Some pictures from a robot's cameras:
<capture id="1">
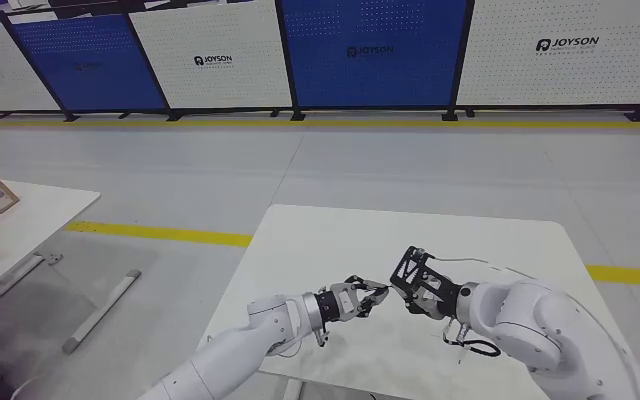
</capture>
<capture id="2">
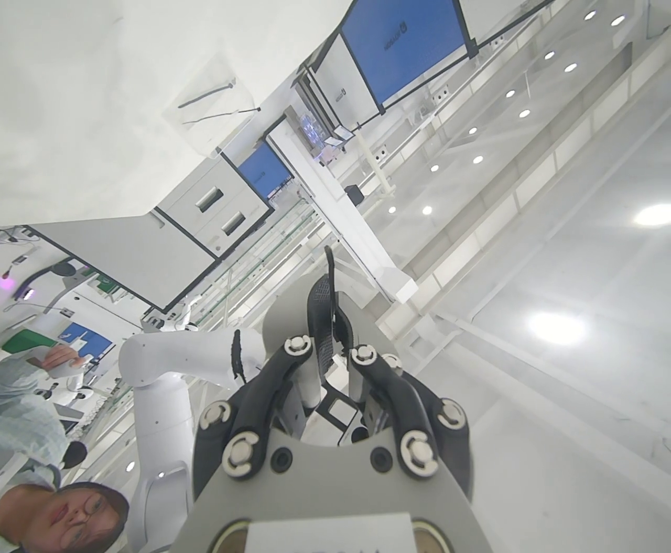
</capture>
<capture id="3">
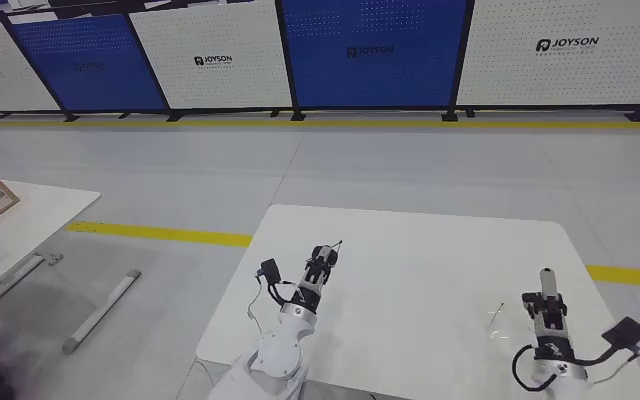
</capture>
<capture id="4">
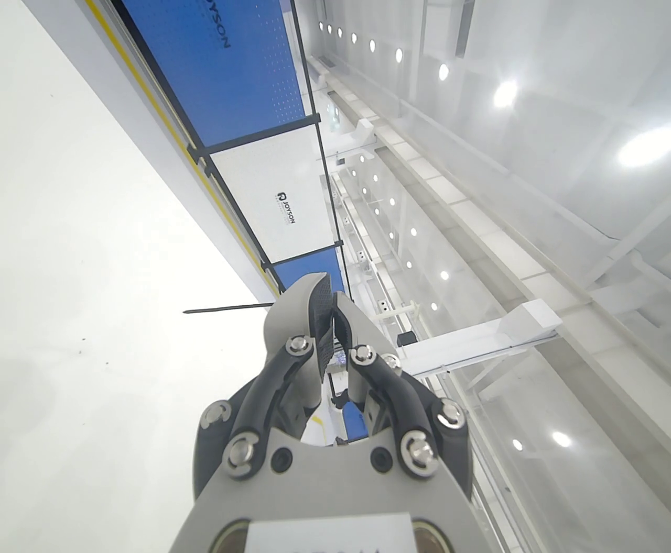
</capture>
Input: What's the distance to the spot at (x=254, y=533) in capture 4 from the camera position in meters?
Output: That's 0.05 m.
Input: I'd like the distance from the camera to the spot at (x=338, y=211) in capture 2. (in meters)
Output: The depth is 3.27 m.
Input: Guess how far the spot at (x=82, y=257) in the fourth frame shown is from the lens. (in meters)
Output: Its depth is about 0.22 m.
